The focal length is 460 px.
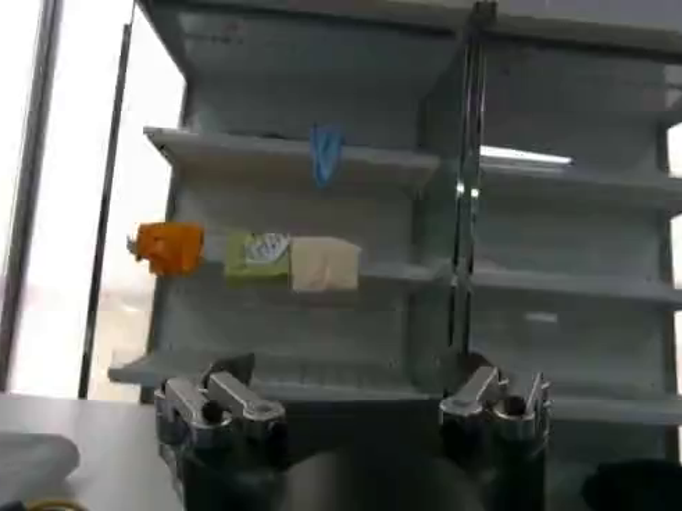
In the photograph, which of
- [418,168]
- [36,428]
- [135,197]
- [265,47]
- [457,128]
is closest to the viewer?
[36,428]

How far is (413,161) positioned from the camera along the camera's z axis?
1.393 meters

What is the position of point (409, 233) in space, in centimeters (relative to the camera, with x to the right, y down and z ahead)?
(25.5, -8.0, 173.5)

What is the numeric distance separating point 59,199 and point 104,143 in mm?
302

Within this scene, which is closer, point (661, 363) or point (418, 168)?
point (418, 168)

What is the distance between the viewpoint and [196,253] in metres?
1.300

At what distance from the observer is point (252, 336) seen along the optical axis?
1.655 m

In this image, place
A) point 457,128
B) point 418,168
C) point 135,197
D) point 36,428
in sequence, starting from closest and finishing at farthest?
point 36,428
point 457,128
point 418,168
point 135,197

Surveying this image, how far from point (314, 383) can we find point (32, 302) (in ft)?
4.389

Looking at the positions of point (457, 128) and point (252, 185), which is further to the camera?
point (252, 185)

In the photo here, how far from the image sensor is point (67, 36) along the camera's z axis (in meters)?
1.972

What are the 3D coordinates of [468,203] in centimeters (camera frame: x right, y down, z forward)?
(34.0, -13.8, 123.2)

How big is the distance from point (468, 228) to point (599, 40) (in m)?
0.706

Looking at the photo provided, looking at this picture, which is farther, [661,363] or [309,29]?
[661,363]

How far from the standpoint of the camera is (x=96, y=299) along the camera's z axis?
1.192 meters

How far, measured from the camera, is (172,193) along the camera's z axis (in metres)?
1.719

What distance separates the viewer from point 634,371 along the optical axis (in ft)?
5.537

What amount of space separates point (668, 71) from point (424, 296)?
104.1 centimetres

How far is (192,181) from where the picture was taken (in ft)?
5.644

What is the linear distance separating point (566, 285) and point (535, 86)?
716mm

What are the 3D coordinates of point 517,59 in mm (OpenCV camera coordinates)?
(544, -606, 1428)

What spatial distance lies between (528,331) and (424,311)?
1.559 ft

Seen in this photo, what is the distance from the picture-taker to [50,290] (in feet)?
6.171
